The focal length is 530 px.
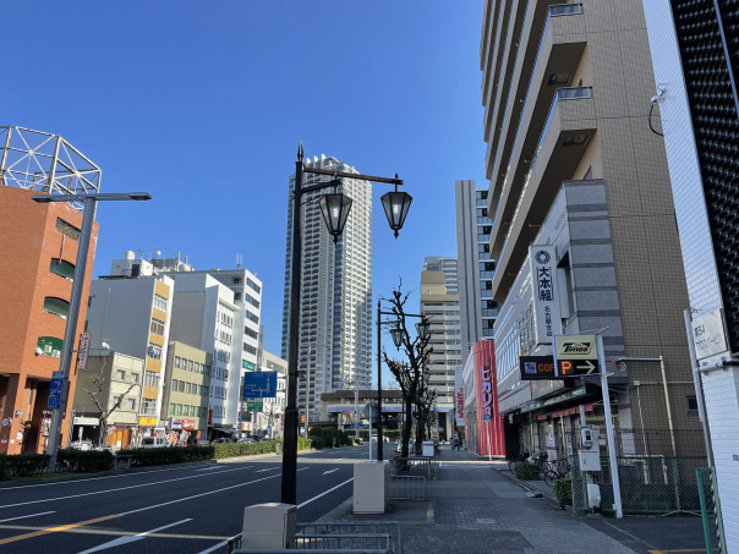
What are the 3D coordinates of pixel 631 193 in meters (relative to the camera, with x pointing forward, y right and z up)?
(17.22, 8.47, 2.69)

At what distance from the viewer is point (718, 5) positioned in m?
6.58

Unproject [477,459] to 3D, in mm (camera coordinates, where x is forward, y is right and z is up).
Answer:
(42750, 8679, -14612)

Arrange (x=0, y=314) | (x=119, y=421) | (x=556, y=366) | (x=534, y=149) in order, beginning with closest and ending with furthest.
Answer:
(x=556, y=366)
(x=534, y=149)
(x=0, y=314)
(x=119, y=421)

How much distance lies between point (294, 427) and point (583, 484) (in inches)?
369

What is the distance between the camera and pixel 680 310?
1584cm

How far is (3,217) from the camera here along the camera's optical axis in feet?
116

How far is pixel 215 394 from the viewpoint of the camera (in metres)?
79.8

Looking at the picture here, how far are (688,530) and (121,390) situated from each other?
186 ft

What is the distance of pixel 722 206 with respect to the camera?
6.79 m

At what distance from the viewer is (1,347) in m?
34.1

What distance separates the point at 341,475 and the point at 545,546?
18.1 m

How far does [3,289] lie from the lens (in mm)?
34719

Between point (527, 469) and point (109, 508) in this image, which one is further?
point (527, 469)

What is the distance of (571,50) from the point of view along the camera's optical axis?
64.6 ft

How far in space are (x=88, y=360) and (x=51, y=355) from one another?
18.8 m

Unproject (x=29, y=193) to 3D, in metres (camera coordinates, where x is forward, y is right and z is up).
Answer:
(36.50, -23.24, 5.69)

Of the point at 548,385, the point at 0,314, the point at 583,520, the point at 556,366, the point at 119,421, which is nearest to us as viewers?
the point at 583,520

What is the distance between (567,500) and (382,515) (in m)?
4.92

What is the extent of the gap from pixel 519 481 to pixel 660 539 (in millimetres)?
11831

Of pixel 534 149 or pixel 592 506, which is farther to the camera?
pixel 534 149

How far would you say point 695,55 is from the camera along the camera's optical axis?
739cm
